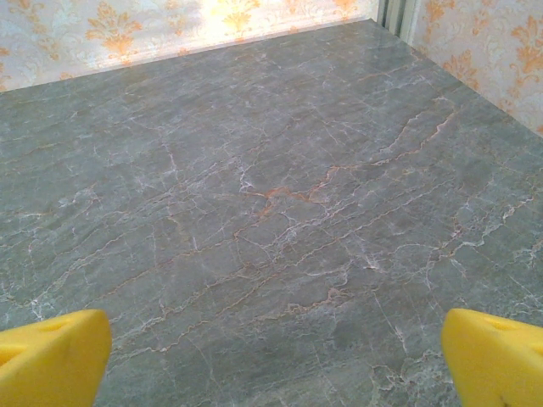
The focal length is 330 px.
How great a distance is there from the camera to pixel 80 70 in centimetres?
39.0

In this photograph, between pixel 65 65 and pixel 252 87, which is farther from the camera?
pixel 65 65

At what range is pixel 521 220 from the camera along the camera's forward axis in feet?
0.647

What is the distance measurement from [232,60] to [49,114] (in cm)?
19.8

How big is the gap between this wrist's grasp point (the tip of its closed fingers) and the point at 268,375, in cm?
7.3

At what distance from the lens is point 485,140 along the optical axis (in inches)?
9.78

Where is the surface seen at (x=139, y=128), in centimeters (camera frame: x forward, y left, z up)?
(29.8, 12.2, 6.5)

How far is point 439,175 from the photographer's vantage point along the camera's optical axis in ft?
0.746

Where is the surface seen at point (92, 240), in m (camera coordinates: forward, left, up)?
(0.214, 0.119, -0.026)

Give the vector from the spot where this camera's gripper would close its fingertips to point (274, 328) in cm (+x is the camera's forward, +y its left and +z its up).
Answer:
(7.2, 0.1, -2.9)

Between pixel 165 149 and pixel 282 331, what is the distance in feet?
0.589

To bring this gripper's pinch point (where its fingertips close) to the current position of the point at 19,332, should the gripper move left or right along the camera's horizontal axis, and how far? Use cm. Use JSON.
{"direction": "left", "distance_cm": 6.0}

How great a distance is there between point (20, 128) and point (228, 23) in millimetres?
254

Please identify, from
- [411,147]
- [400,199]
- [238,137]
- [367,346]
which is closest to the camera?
[367,346]

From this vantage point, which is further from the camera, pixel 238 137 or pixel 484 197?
pixel 238 137

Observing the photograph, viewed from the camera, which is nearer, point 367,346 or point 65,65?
point 367,346

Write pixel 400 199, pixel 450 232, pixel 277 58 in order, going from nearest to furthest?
pixel 450 232 < pixel 400 199 < pixel 277 58

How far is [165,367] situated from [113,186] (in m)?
0.145

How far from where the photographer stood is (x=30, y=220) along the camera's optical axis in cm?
23.1

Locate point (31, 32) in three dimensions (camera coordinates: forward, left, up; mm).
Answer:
(355, 262, 181)

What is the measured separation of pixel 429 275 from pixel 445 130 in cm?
13.7

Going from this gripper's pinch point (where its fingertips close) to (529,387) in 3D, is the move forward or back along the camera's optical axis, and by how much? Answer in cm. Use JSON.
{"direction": "back", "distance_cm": 3.0}

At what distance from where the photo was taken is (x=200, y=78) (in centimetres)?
35.4

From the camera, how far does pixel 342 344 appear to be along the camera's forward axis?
0.516 ft

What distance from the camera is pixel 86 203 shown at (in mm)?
238

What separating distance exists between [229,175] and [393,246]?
124 millimetres

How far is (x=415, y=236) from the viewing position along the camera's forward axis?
196mm
